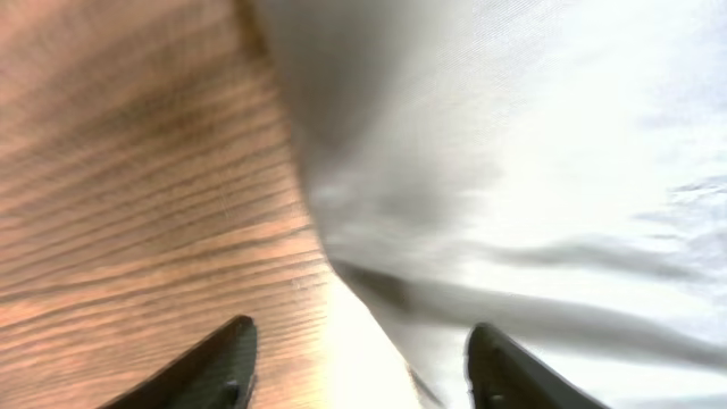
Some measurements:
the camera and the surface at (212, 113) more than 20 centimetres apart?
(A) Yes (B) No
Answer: B
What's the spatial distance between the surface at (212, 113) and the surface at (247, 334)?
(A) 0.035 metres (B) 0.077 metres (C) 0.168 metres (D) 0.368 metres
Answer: B
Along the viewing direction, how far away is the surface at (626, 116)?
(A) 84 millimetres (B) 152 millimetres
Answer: B
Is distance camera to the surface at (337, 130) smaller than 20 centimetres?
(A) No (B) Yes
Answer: B
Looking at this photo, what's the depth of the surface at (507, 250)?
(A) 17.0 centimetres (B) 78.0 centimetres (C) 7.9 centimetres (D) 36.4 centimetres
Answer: A
